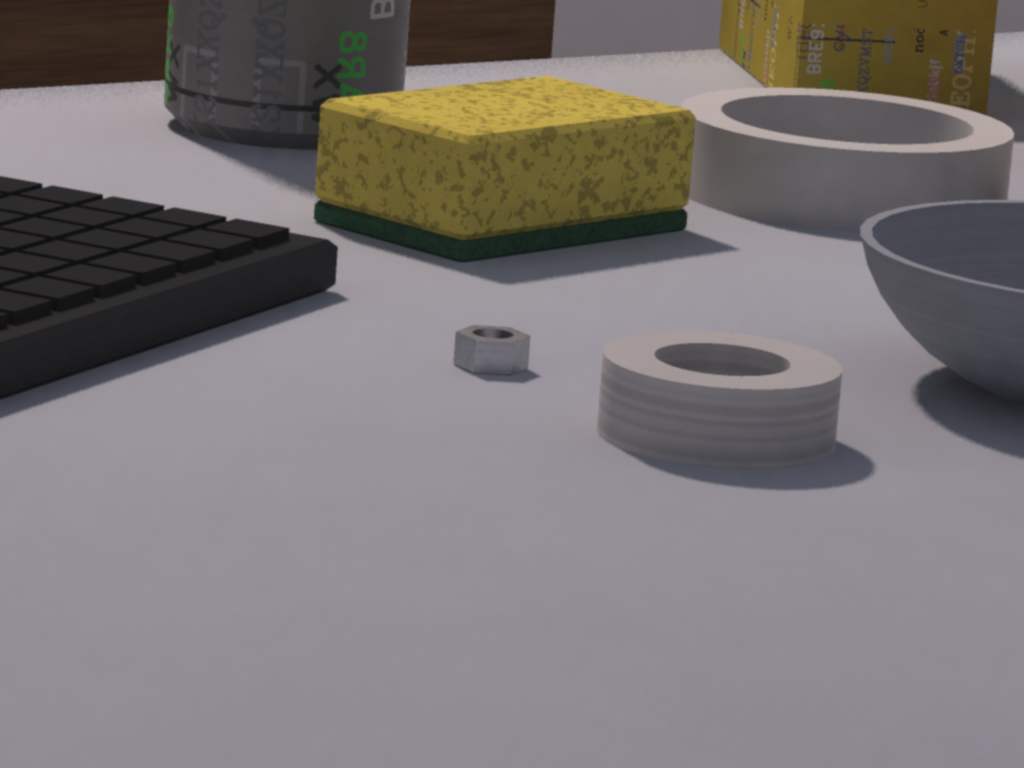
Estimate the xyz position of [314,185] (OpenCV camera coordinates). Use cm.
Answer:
(-5.8, -5.8, 130.3)

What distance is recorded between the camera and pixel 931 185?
1297 millimetres

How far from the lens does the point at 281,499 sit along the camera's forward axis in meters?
0.969

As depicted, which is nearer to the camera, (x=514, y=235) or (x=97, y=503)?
(x=97, y=503)

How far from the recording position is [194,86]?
135.5 cm

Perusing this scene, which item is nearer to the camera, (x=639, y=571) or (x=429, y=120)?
(x=639, y=571)

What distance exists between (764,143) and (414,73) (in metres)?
0.231

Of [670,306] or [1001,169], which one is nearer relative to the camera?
[670,306]

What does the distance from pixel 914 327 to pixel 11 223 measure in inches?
9.23

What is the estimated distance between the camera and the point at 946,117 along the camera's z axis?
4.456ft

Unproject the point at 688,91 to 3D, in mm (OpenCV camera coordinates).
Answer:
(59, -98, 1503)

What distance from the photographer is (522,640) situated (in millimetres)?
881

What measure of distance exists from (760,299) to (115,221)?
6.90 inches

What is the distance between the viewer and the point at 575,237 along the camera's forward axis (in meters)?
1.244

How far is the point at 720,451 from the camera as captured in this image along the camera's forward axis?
1020mm

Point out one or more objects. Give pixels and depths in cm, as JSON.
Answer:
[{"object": "nut", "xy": [491, 350], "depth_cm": 109.1}]

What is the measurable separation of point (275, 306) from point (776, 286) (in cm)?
15.0

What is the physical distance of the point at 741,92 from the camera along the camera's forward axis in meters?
1.369
